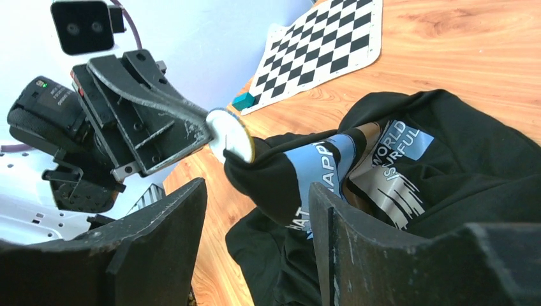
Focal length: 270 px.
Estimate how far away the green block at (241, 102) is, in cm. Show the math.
Real size ≈ 5.5 cm
Endpoints: (233, 106), (253, 97)
Size in pixels = √((253 - 233)² + (106 - 97)²) = 22 px
Depth = focal length · real size / size in pixels = 270 · 5.5 / 22 = 67.5 cm
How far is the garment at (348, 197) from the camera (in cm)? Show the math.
Real size ≈ 34.0 cm
Endpoints: (227, 243), (520, 133)
Size in pixels = √((520 - 227)² + (243 - 133)²) = 313 px
Depth = focal length · real size / size in pixels = 270 · 34.0 / 313 = 29.3 cm
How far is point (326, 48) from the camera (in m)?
0.573
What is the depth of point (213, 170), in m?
0.595
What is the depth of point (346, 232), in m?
0.077
